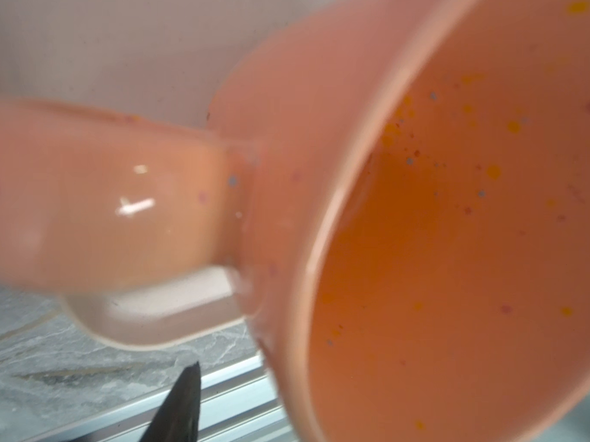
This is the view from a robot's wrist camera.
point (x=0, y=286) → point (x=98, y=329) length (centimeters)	4.1
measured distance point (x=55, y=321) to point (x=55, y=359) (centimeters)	1.9
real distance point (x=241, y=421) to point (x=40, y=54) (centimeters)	19.9
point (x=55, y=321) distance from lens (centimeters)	11.2
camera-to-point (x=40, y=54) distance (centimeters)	7.9
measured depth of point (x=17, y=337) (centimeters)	10.7
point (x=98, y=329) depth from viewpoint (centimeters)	10.7
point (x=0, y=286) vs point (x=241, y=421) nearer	point (x=0, y=286)
